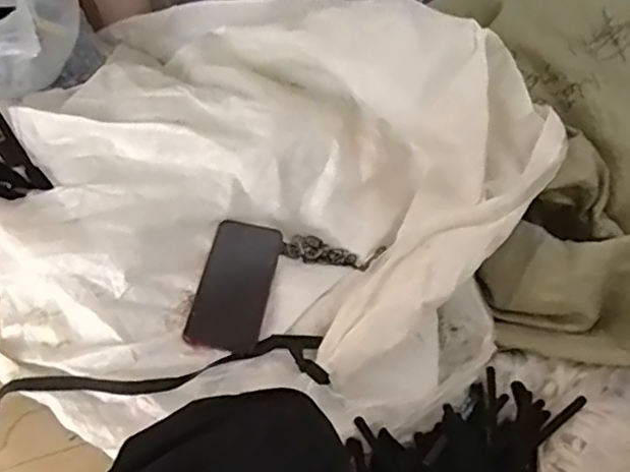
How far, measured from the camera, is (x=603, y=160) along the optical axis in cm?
74.0

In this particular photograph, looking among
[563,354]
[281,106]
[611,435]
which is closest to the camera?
[611,435]

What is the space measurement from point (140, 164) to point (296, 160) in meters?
0.19

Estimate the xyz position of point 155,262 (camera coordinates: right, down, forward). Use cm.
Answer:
(-17.5, 3.0, 68.6)

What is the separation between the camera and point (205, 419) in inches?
16.30

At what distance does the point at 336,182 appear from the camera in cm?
77.6

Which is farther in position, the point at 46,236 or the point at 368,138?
the point at 368,138

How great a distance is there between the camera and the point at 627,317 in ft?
2.23

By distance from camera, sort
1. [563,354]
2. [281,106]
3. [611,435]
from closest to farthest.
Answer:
[611,435], [563,354], [281,106]

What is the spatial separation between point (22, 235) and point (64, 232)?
0.04 meters

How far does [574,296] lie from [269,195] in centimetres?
36.4

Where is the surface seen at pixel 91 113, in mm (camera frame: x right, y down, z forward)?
(-284, -155, 793)

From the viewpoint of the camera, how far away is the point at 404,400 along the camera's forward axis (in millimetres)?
680

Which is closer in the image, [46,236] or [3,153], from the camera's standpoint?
[46,236]

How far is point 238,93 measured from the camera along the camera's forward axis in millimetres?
788

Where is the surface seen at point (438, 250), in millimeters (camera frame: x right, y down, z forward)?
(127, 15, 647)

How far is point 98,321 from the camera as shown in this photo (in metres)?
0.64

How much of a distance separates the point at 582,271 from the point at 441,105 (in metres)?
0.23

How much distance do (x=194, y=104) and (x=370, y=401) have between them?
0.41 metres

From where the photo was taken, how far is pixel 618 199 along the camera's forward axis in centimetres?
73.3

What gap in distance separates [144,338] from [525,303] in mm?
421

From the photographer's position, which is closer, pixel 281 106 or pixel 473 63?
pixel 473 63

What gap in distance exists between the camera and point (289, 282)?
0.70 m
